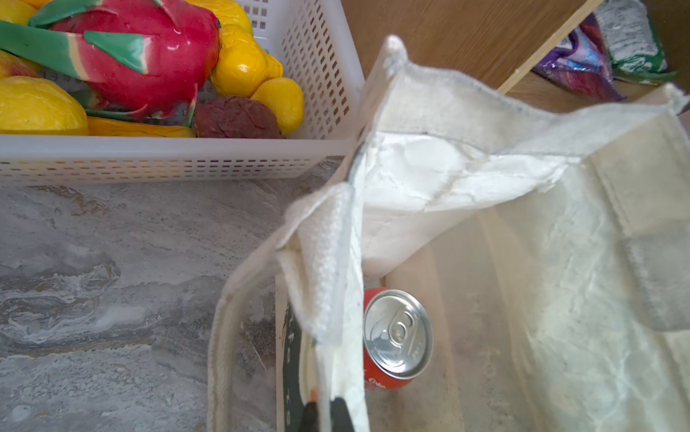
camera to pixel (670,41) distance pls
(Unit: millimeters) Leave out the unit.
383

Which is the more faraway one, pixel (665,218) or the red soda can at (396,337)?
red soda can at (396,337)

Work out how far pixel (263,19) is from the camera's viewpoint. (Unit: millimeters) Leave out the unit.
399

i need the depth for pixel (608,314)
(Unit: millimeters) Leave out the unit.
166

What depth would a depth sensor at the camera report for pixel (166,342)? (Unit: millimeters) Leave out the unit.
246

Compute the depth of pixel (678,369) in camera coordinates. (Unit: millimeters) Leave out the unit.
145

